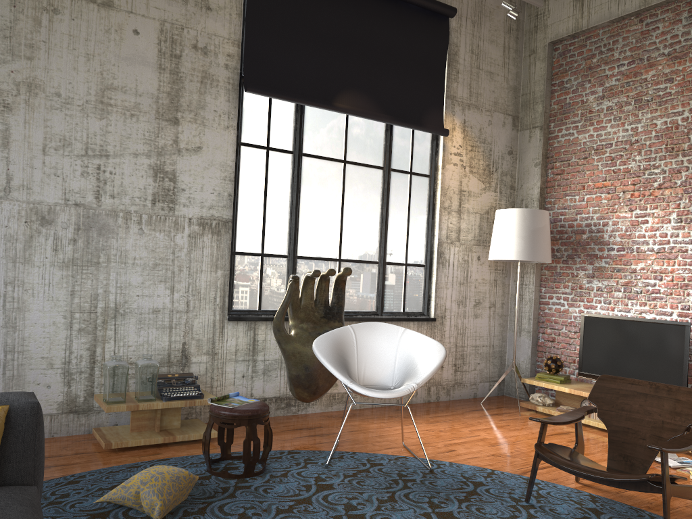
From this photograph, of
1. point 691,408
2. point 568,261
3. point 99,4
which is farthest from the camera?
point 568,261

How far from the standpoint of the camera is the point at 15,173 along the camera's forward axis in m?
4.58

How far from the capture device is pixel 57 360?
188 inches

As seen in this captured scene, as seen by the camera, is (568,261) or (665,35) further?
(568,261)

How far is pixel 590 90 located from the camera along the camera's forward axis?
22.5ft

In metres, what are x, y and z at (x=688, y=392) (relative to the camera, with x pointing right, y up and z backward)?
(2.26, -0.75, -3.95)

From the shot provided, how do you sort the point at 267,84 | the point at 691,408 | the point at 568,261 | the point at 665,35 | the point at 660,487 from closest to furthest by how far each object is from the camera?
the point at 660,487
the point at 691,408
the point at 267,84
the point at 665,35
the point at 568,261

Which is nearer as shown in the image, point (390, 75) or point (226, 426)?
point (226, 426)

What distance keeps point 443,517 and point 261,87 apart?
3973 millimetres

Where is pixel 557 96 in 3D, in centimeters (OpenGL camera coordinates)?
(254, 219, -721)

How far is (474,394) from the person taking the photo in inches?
287

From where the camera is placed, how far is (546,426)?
3.87 meters

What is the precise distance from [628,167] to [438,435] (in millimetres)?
3536

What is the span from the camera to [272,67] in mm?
5697

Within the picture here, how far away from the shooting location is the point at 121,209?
16.4 feet

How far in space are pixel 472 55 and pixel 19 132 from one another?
16.3 ft

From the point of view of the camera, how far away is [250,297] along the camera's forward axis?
5779 mm

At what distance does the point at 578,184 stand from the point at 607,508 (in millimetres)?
4113

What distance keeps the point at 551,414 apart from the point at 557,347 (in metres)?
0.88

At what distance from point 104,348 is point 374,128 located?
3.54m

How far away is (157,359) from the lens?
5211 millimetres

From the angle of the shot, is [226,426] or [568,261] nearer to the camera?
[226,426]

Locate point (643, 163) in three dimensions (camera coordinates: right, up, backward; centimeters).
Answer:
(311, 120, -628)
